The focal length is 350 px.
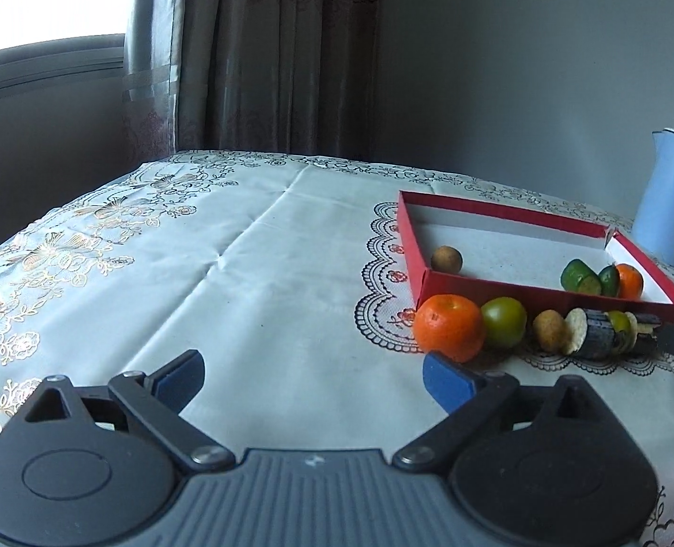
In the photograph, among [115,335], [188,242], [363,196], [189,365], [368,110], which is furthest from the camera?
[368,110]

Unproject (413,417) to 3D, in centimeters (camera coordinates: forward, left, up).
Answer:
(16.6, -3.9, -7.3)

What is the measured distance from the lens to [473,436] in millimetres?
69

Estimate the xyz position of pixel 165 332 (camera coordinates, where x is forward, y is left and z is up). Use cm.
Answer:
(19.8, 10.5, -3.7)

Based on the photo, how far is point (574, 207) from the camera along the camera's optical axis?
23.10 inches

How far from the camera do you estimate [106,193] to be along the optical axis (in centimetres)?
41.9

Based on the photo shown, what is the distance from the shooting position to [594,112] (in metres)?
0.817

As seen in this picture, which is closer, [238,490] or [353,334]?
[238,490]

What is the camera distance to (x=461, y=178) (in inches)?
24.12

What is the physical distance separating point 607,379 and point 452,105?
1.150m

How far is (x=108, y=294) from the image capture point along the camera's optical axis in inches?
8.72

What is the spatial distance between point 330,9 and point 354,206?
0.966 m

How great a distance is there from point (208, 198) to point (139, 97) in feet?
1.522

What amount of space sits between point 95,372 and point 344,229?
0.262 m

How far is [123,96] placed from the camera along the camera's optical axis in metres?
0.621

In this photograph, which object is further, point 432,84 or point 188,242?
point 432,84

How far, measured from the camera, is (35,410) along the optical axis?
6.3 cm

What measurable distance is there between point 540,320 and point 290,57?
882 millimetres

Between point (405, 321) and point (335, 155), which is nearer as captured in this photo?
point (405, 321)

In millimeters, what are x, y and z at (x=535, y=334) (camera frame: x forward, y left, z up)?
(215, -138, -42)

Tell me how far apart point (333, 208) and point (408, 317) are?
199 mm

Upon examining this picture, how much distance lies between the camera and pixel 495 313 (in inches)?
8.17

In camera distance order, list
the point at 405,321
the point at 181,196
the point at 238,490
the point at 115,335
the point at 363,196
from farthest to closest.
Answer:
1. the point at 363,196
2. the point at 181,196
3. the point at 405,321
4. the point at 115,335
5. the point at 238,490
